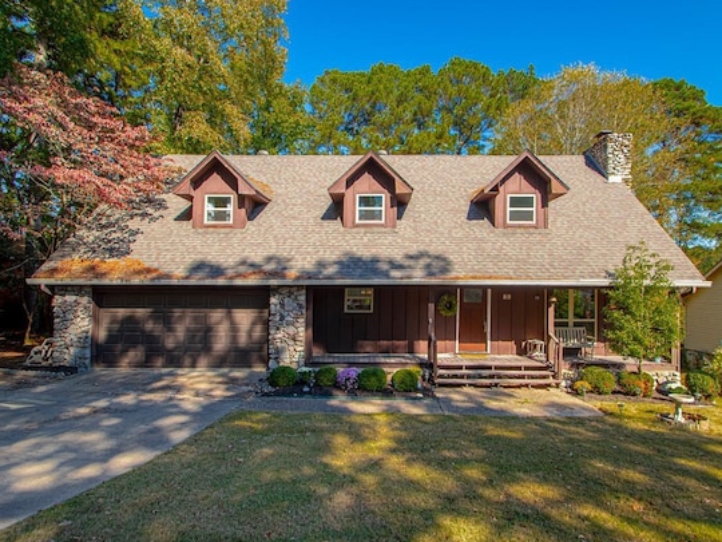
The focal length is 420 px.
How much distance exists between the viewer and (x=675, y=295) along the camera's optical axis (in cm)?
1074

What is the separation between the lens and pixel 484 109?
27981mm

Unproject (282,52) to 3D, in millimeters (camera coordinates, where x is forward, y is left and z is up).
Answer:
(22623, 4216, 11760)

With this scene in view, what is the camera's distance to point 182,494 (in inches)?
186

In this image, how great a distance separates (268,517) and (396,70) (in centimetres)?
2964

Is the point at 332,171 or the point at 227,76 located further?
the point at 227,76

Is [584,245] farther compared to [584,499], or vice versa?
[584,245]

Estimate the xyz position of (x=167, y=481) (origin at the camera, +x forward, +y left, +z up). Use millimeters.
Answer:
(5067, 2333, -2534)

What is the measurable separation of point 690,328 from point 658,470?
19830 mm

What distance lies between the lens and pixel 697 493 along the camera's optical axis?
501cm

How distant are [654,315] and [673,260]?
113 inches

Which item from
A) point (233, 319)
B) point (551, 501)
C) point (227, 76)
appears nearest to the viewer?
point (551, 501)

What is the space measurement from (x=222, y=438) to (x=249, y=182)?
8.29 metres

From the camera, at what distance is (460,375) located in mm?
10610

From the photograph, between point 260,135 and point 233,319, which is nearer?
point 233,319

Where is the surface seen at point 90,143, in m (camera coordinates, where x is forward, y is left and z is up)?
(12.56, 8.10, 3.80)

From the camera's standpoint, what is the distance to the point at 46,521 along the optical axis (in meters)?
4.11

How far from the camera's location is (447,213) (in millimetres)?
13546

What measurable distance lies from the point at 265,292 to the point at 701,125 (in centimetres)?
3167

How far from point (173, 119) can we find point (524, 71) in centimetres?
2268

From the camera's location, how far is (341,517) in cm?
428

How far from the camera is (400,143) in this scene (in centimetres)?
2808

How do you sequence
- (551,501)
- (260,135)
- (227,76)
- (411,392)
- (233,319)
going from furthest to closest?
(260,135), (227,76), (233,319), (411,392), (551,501)
